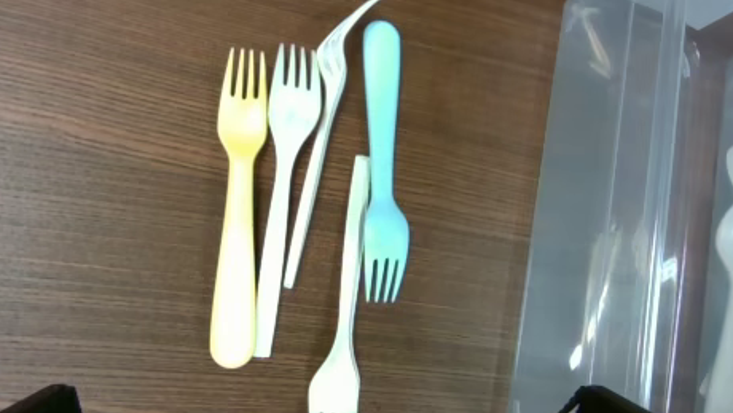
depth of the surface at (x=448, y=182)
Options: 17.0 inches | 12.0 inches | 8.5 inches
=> 12.0 inches
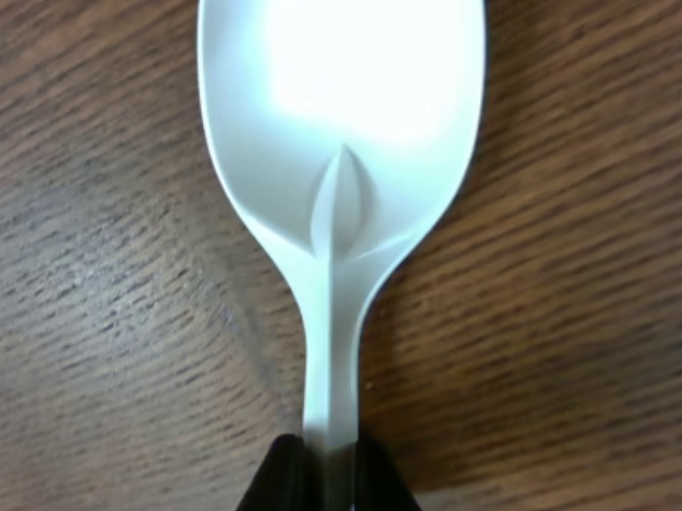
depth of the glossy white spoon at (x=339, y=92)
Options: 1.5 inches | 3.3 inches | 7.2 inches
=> 3.3 inches
